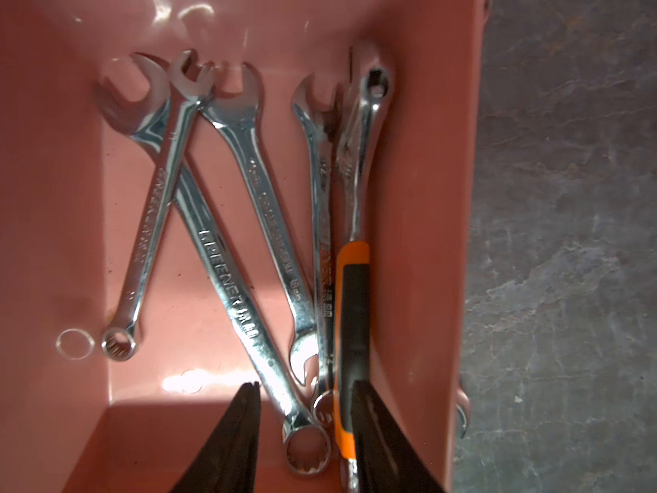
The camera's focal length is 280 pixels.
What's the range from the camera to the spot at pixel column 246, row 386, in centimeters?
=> 8.9 cm
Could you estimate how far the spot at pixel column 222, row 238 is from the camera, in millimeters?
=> 146 mm
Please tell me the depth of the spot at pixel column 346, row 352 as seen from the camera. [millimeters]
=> 133 mm
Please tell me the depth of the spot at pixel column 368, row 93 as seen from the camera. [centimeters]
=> 11.4 cm
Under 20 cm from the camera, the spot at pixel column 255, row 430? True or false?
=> true
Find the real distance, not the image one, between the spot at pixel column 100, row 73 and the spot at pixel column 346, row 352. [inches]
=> 6.8 in
